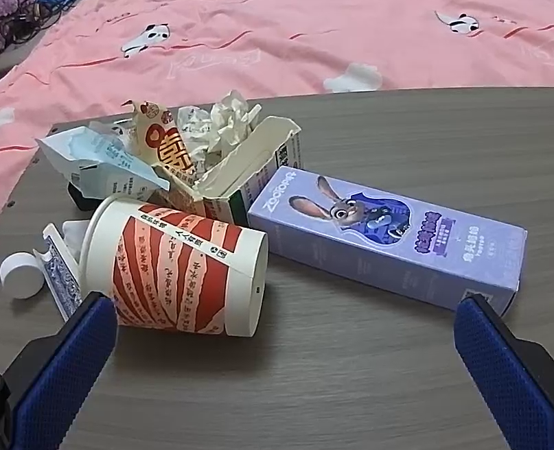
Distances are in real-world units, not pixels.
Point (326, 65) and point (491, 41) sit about 11.0 inches from each other.
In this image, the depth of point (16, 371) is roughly 2.9 inches.
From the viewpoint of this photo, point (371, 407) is 7.3 inches away.
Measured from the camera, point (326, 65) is 21.3 inches away.
